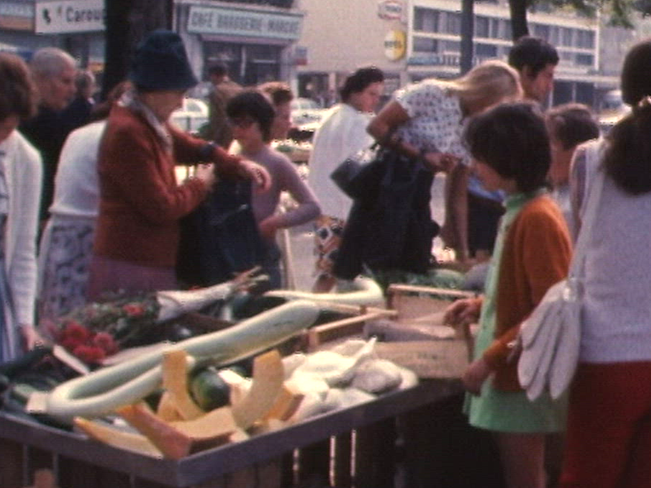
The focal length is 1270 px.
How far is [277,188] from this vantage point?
604cm

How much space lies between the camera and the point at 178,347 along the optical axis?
380 cm

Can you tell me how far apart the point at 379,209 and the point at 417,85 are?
22.3 inches

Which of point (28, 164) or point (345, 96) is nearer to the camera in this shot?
point (28, 164)

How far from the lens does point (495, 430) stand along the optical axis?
12.2 ft

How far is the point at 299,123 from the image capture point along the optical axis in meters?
34.6

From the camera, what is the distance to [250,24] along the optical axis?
45560 millimetres

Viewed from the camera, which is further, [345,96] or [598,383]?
[345,96]

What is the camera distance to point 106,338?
4019 millimetres

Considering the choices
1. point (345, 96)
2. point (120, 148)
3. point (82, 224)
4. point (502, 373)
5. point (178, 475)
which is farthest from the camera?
point (345, 96)

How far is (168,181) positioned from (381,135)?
129 centimetres

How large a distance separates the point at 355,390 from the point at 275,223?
2063mm

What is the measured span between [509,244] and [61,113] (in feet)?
10.5

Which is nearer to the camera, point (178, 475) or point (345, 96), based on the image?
point (178, 475)

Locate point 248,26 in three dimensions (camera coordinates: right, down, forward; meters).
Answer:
(-2.76, -7.81, 45.56)

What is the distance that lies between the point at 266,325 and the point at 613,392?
1.19 metres

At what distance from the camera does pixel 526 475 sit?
379cm

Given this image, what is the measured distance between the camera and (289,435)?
11.3ft

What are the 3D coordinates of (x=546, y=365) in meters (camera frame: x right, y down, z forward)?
(0.57, 0.31, 3.30)

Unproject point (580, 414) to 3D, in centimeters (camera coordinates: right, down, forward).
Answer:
(66, 44, 336)

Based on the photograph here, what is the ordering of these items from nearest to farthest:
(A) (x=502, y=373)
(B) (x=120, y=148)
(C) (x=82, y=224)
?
1. (A) (x=502, y=373)
2. (B) (x=120, y=148)
3. (C) (x=82, y=224)

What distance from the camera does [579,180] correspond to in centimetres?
345

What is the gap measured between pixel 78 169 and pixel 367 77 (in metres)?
2.30
